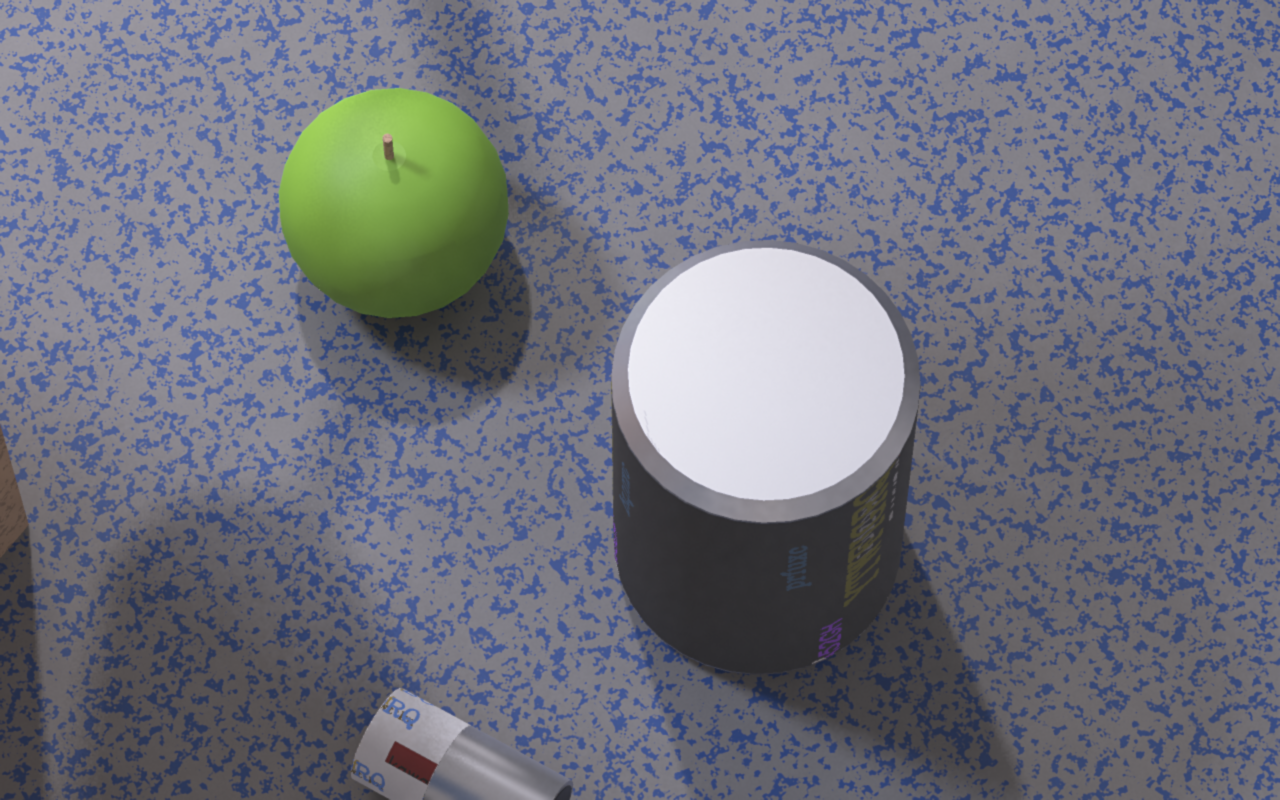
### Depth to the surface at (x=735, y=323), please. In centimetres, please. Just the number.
125

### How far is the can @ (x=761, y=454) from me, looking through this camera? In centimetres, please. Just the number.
124

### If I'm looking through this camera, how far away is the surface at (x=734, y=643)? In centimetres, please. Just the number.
131

